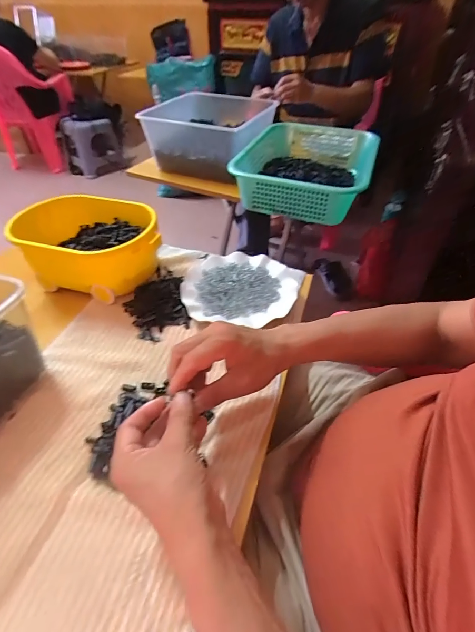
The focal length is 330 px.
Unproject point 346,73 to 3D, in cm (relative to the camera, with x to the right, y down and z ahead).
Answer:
(41.7, -93.1, 128.5)

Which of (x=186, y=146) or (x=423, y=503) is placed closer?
(x=423, y=503)

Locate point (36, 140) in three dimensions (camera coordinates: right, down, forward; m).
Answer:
(-1.311, -1.146, 2.186)

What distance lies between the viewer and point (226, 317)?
51.7 centimetres

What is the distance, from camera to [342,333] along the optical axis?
38.7cm

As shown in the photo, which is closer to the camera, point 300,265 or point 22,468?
point 22,468

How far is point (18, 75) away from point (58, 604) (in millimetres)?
2345

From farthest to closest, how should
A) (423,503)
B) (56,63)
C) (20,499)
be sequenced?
(56,63)
(20,499)
(423,503)

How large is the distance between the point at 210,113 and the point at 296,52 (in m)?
0.66

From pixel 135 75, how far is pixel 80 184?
76.2 centimetres

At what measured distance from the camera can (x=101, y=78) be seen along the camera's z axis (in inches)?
81.57

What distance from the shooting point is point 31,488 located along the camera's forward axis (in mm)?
346

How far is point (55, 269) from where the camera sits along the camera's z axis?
520mm

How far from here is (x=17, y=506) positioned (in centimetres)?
33.6

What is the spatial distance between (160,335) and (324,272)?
99.9 centimetres

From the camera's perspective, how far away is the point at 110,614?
0.918 ft

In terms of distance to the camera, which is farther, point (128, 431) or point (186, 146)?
point (186, 146)

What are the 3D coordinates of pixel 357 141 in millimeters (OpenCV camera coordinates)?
(326, -475, 912)

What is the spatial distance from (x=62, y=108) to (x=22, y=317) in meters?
2.20

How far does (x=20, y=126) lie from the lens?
210.9 cm

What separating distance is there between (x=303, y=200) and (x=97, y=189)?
203.0 cm

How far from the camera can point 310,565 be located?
0.971 ft

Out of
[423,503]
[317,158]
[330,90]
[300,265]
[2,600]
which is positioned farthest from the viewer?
[300,265]
